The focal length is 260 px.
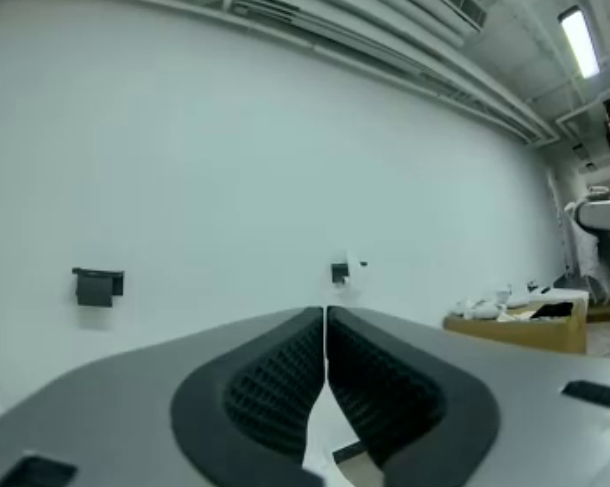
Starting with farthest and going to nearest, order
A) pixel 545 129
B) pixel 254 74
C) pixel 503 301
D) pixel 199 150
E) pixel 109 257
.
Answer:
pixel 545 129, pixel 503 301, pixel 254 74, pixel 199 150, pixel 109 257

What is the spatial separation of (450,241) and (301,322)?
7.461ft

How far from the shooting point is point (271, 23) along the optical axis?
4.524 feet

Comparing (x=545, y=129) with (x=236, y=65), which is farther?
(x=545, y=129)

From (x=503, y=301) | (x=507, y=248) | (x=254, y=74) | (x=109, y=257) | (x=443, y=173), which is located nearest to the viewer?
(x=109, y=257)

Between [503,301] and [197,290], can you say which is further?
[503,301]

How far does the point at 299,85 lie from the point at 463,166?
1.836 m

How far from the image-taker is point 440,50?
1.559m

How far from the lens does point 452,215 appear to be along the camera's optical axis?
210.6 centimetres

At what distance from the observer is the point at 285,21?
4.672 ft

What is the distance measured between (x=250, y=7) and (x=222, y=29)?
23.5 centimetres

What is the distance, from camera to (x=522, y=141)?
341.4 cm

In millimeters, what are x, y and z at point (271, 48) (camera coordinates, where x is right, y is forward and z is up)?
(-254, 1483, 1304)

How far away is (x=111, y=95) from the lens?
1053 mm

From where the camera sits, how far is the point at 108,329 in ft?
3.366

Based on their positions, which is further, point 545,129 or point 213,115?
point 545,129

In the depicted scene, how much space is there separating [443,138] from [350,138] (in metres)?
1.193

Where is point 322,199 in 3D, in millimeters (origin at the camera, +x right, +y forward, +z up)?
(102, 1543, 255)

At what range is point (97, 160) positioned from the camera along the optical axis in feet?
3.393

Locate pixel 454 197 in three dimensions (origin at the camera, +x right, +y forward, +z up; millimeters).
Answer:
(1338, 2150, 364)

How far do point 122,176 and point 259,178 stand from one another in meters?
0.676

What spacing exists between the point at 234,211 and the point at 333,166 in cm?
68.5

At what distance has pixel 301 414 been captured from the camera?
10.3cm
